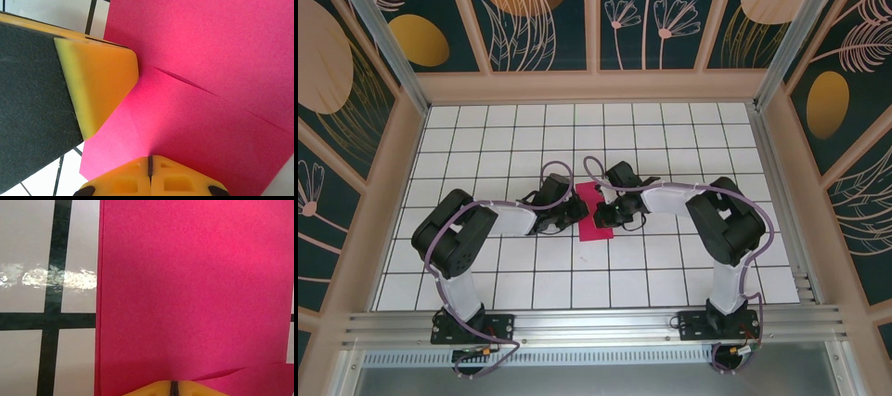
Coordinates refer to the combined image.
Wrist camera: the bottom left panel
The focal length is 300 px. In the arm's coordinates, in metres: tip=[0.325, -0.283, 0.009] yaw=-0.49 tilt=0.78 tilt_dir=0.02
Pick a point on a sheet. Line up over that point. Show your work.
Sheet: pixel (201, 255)
Going straight down, the gripper lands at: (169, 391)
Gap right in the picture ≈ 0.013 m
Gap up in the picture ≈ 0.043 m
Picture right, in the arm's axes = (cos(yaw), sin(yaw)) = (cos(-0.49), sin(-0.49)) = (0.882, -0.471)
Picture up, in the arm's axes = (-sin(yaw), cos(yaw)) = (0.471, 0.882)
Move = gap right × picture right + gap up × picture up = 0.013 × (0.882, -0.471) + 0.043 × (0.471, 0.882) = (0.032, 0.032) m
New position = tip + move = (0.325, -0.283) + (0.032, 0.032) = (0.357, -0.251) m
Length of the move = √(0.032² + 0.032²) = 0.045 m
Lined up before moving (within 0.02 m)? 0.045 ≥ 0.02, so no
